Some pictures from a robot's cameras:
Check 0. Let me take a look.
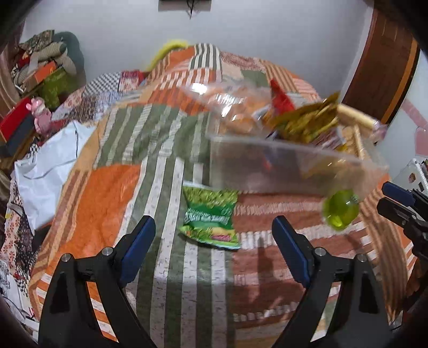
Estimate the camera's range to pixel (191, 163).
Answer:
200 mm
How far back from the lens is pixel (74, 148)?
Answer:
369 mm
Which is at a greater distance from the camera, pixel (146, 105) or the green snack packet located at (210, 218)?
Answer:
Pixel (146, 105)
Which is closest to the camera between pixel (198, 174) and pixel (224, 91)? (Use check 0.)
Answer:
Pixel (224, 91)
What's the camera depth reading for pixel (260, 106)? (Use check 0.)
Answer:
132 mm
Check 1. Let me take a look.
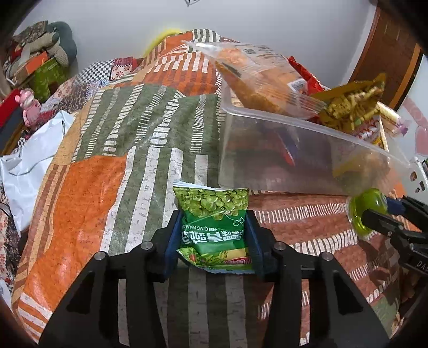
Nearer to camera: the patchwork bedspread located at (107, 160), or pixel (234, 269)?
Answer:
Pixel (234, 269)
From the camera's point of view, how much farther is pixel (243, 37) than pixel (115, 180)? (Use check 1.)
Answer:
928 mm
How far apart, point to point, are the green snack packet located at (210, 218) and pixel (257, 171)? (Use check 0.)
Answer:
63 mm
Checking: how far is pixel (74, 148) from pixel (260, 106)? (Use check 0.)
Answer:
533 mm
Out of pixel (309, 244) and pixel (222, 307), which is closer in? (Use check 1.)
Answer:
Pixel (222, 307)
